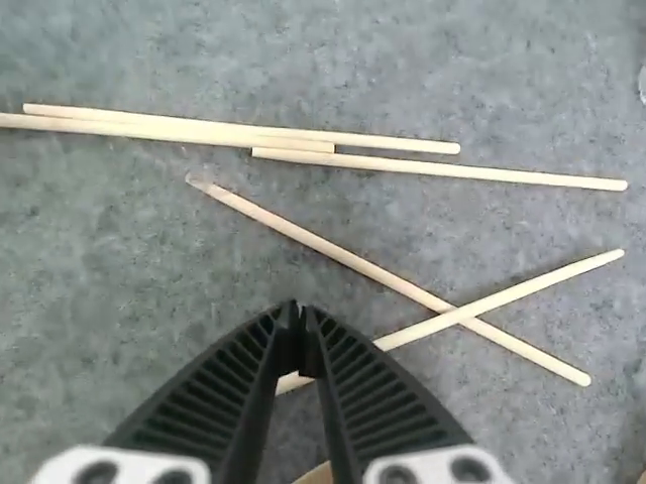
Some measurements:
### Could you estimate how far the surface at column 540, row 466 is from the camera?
Close to 18.6 cm.

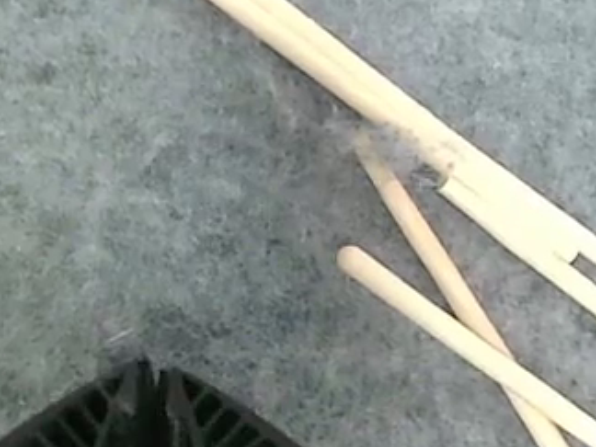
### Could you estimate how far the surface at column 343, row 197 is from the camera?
Close to 19.0 cm.

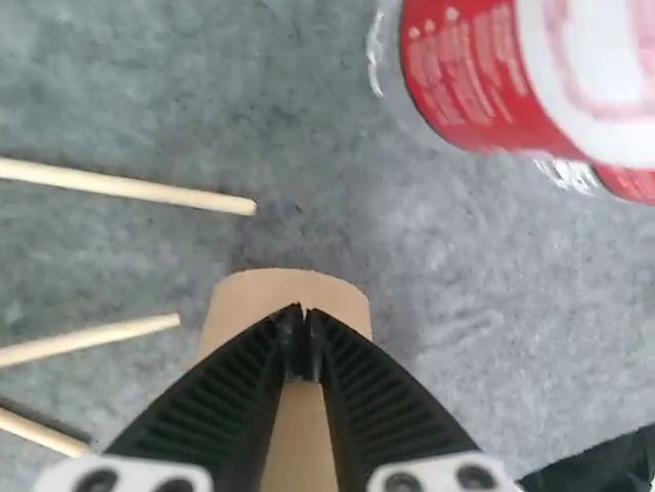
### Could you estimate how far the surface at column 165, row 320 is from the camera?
Close to 16.0 cm.

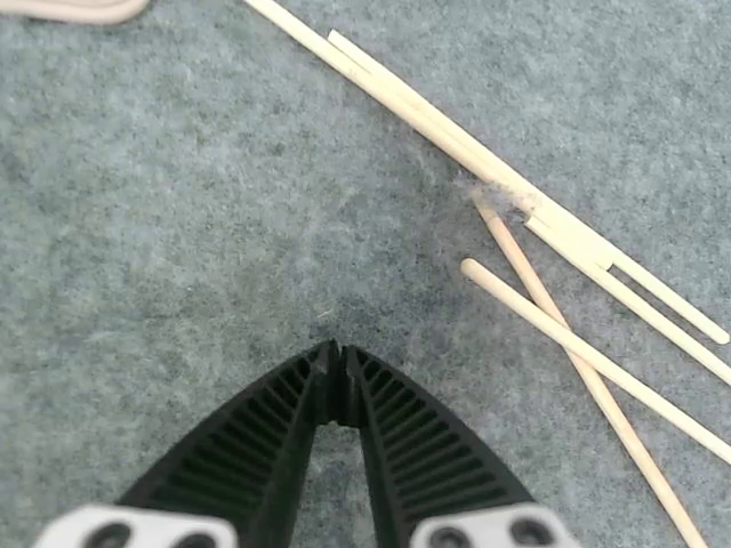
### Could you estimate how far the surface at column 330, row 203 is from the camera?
Close to 17.1 cm.

